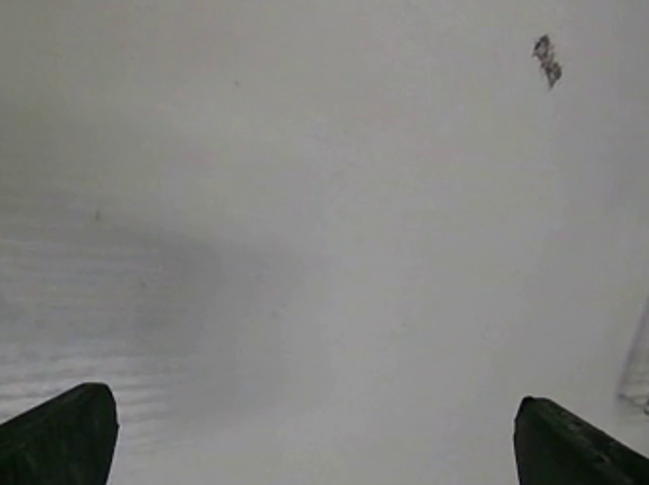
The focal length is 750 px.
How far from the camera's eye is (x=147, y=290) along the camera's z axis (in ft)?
0.745

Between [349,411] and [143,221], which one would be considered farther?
[349,411]

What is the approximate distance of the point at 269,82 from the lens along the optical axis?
0.240 meters

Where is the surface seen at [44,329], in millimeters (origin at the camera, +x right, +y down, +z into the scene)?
(-77, 24, 206)

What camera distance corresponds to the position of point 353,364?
0.999 ft

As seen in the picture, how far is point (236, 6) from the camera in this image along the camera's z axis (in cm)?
22.5

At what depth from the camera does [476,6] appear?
30.2 centimetres

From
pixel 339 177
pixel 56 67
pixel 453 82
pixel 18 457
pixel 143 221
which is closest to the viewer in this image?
pixel 18 457

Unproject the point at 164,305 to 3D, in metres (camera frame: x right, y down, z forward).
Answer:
(-0.049, 0.020, 0.232)

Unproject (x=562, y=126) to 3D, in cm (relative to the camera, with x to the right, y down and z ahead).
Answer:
(11.7, -5.6, 37.2)

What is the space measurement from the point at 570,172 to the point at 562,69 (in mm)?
56

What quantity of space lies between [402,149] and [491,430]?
0.190 m

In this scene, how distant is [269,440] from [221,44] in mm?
144

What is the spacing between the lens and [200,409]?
0.830 feet

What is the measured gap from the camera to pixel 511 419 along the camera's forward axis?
417 millimetres

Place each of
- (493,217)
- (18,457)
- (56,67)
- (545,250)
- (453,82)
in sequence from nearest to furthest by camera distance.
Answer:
(18,457)
(56,67)
(453,82)
(493,217)
(545,250)

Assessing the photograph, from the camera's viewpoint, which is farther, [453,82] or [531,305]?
[531,305]

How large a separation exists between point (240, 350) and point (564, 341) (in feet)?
0.817

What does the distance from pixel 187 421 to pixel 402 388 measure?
117 millimetres

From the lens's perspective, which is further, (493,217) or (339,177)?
(493,217)

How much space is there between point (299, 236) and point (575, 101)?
18.4 centimetres

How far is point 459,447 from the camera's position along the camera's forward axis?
0.384 meters

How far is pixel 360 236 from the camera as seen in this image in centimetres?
28.7
